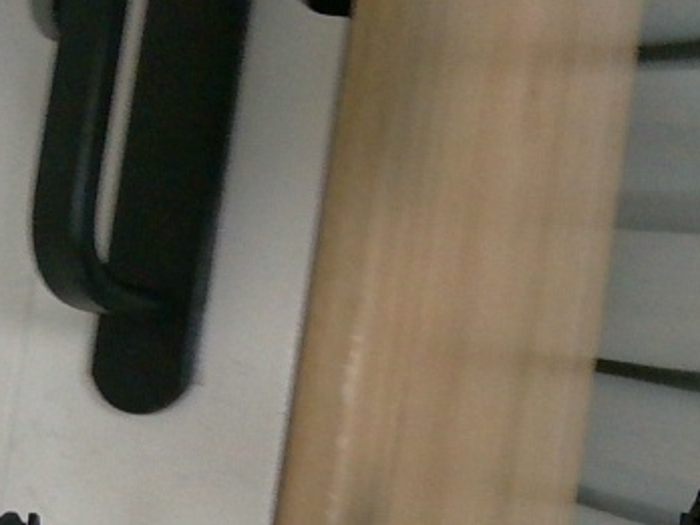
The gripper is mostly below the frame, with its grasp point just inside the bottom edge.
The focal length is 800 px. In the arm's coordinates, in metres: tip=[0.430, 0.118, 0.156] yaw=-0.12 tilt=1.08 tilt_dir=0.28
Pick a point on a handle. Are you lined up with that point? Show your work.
Handle: at (163, 109)
Where the gripper would land if lowered vertically: (187, 485)
Offset right in the picture ≈ 0.051 m (measured in the arm's xy plane; from this camera angle, the point appears left of the landing spot)
Offset up in the picture ≈ 0.056 m
Picture right, in the arm's axes = (cos(yaw), sin(yaw)) = (cos(-0.12), sin(-0.12)) = (0.993, -0.120)
Picture up, in the arm's axes = (-sin(yaw), cos(yaw)) = (0.120, 0.993)
Move = offset right × picture right + offset up × picture up = 0.051 × (0.993, -0.120) + 0.056 × (0.120, 0.993) = (0.057, 0.049) m
Goal = tip + move = (0.430, 0.118) + (0.057, 0.049) = (0.487, 0.167) m
Length of the move = √(0.057² + 0.049²) = 0.075 m
Lined up (within 0.02 m)? 0.075 ≥ 0.02, so no
